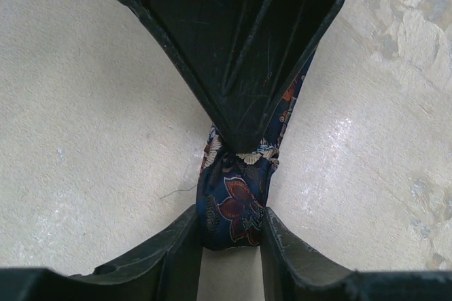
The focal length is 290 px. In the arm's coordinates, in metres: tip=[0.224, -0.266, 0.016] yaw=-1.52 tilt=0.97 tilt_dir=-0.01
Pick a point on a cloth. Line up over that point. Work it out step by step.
Cloth: at (235, 172)
Going straight down, the gripper lands at: (232, 212)
Gap right in the picture: about 0.001 m
Gap up in the picture: about 0.018 m
Picture right, in the arm's axes = (cos(yaw), sin(yaw)) = (cos(-1.52), sin(-1.52)) = (0.051, -0.999)
Picture up, in the arm's axes = (-sin(yaw), cos(yaw)) = (0.999, 0.051)
Move = gap right * picture right + gap up * picture up = 0.001 * (0.051, -0.999) + 0.018 * (0.999, 0.051) = (0.018, 0.000) m
Goal = tip + move = (0.224, -0.266) + (0.018, 0.000) = (0.242, -0.266) m
Length of the move = sqrt(0.018^2 + 0.000^2) = 0.018 m
Lined up before the move (within 0.02 m)? 0.018 < 0.02, so yes
